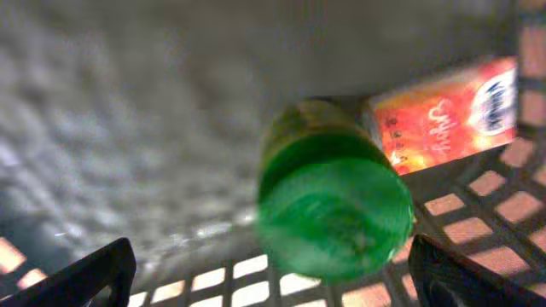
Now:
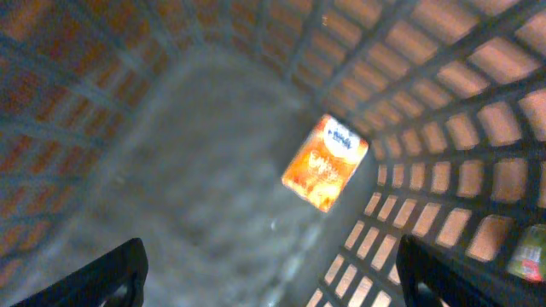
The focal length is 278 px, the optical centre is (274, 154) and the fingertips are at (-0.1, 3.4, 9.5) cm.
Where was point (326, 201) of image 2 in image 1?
[401, 167]
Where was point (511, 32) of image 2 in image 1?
out of view
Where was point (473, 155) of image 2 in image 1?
out of view
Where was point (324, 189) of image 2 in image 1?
[416, 154]
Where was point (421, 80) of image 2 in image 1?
out of view
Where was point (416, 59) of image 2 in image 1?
out of view
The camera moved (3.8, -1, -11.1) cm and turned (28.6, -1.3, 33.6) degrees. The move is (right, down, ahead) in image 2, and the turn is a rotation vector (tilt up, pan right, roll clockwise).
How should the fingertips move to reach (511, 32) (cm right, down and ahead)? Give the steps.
Match in image 1: out of view, so can't triangulate
Depth by eye: about 11.8 cm
Right of the camera = (x - centre x) * depth / focal length = (511 - 274) * 11.8 / 278 = 10.1 cm
Down from the camera = (y - centre y) * depth / focal length = (32 - 154) * 11.8 / 278 = -5.2 cm
Offset = (right, down, depth) - fingertips = (10.1, -5.2, 11.8) - (-0.1, 3.4, 9.5) = (10.2, -8.6, 2.3) cm
Would closing now pinch that exact spot? no
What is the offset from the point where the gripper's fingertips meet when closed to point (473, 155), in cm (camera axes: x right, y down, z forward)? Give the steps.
Match in image 1: out of view, so can't triangulate
Depth by eye: about 16.9 cm
Right of the camera: about 12.3 cm
Down from the camera: about 0.1 cm
Offset = (right, down, depth) - fingertips = (12.3, 0.1, 16.9) - (-0.1, 3.4, 9.5) = (12.4, -3.3, 7.4) cm
Would closing now pinch that exact spot? no
